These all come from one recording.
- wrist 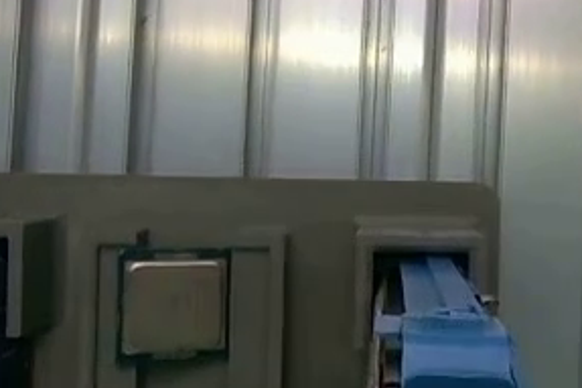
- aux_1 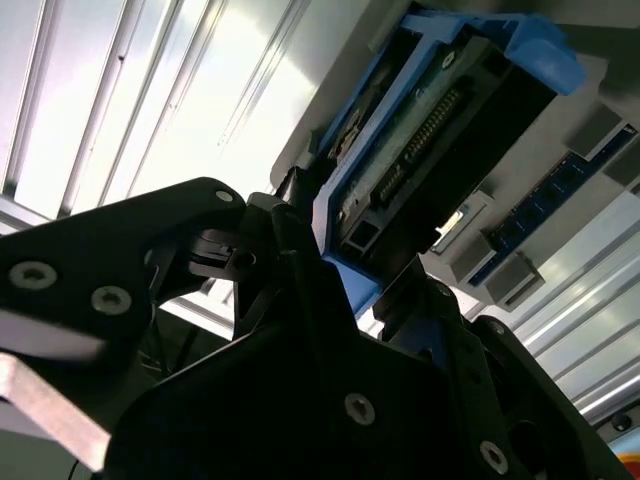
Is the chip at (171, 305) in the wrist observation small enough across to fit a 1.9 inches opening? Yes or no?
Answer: yes
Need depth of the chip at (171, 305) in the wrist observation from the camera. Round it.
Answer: The camera is 10 inches from the chip at (171, 305) in the wrist observation.
